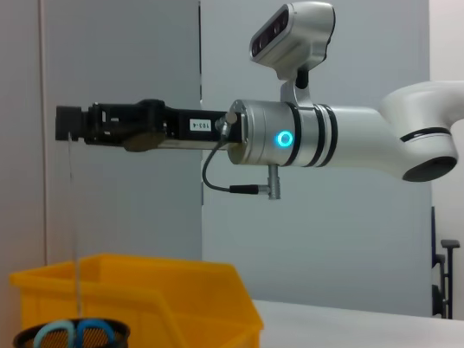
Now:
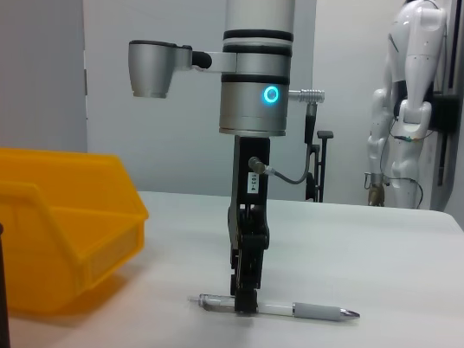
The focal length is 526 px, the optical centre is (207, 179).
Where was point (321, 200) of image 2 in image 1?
[451, 316]
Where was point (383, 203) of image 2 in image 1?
out of view
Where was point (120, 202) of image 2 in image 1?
[236, 310]
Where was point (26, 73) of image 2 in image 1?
[152, 186]
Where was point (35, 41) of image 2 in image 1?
[160, 158]
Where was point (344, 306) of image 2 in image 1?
out of view
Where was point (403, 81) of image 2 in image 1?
out of view
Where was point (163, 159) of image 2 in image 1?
[276, 268]
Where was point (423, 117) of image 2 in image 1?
out of view
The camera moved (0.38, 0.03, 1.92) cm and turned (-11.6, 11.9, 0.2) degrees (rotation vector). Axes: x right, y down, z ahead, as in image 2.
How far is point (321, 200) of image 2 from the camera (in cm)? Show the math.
Match in image 1: (451, 316)
Lens distortion: small
Corrected for the turn = (451, 316) rotated by (11.6, -11.9, -0.2) degrees = (323, 200)
Disparity in x = 323 - 321 = 2 px, too small to triangulate
Depth ≈ 261.1 cm
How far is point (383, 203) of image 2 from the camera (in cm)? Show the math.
Match in image 1: out of view, so can't triangulate
Depth ≈ 241.8 cm
